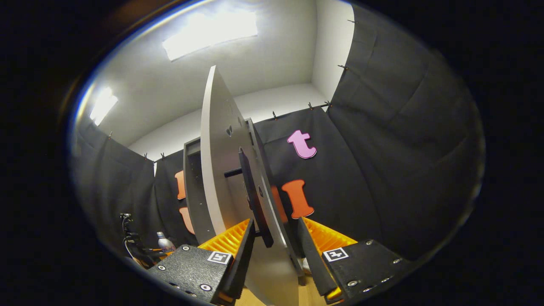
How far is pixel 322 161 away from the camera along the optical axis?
90.4cm

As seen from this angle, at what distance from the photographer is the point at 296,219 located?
776mm

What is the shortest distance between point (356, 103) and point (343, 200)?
0.75 meters

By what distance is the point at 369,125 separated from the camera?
2.323 ft

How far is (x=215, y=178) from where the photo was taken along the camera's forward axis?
0.506ft

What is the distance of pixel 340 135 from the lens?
95.2 cm

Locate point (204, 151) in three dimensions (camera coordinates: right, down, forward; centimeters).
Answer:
(-9.2, -0.7, 16.8)

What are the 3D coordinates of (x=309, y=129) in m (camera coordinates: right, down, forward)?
(0.286, -0.239, 1.018)

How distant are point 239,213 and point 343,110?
1068 mm

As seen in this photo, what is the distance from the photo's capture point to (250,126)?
1.923 ft

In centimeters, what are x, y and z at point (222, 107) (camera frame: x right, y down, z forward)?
(-12.0, -13.2, 29.2)

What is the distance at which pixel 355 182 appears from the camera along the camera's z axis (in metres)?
0.80

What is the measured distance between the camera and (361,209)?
2.351 feet

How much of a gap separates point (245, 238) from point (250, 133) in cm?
51.8

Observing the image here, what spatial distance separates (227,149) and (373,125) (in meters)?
0.87

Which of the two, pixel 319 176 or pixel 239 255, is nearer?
pixel 239 255

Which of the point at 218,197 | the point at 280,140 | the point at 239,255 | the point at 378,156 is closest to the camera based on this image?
the point at 239,255

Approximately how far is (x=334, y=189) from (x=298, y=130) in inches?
22.26

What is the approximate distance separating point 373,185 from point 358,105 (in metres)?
0.62

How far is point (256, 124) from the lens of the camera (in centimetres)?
110.6

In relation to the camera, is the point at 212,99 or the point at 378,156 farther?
the point at 378,156

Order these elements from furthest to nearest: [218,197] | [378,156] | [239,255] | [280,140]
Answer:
[280,140], [378,156], [218,197], [239,255]
